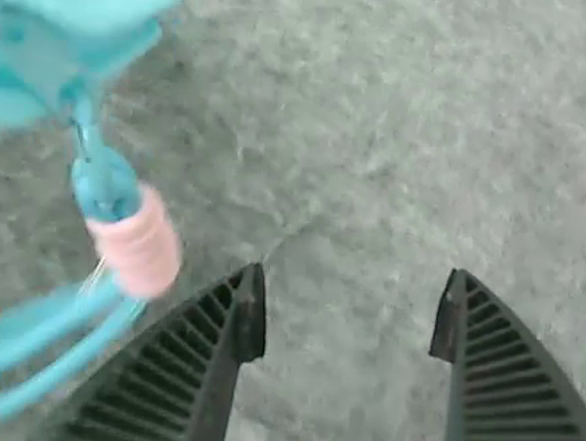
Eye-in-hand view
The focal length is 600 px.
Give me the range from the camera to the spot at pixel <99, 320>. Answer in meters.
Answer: 0.229 meters
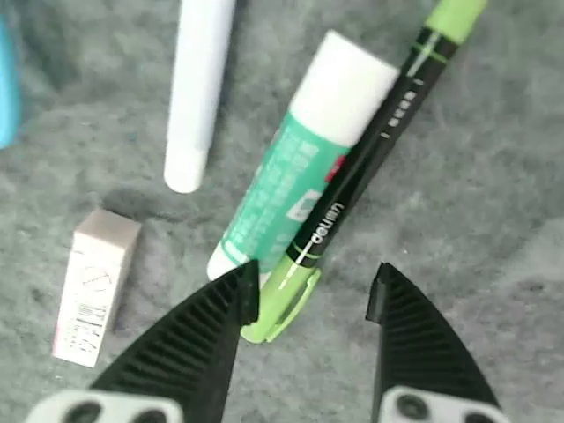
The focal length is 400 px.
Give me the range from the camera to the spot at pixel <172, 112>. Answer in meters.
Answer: 0.110 meters
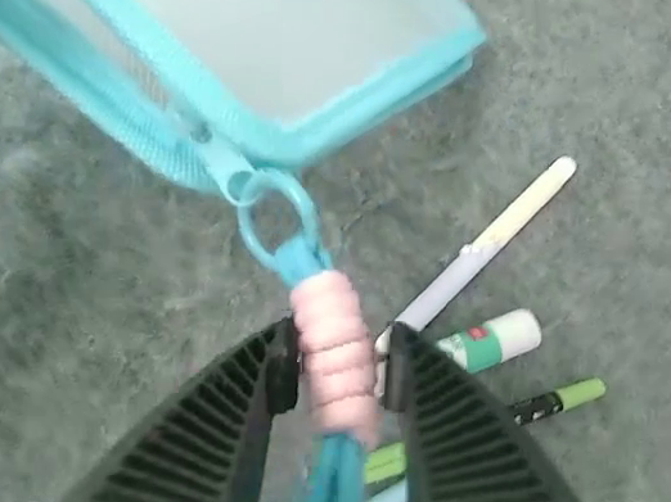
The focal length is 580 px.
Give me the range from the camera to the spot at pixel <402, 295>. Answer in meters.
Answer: 0.275 meters
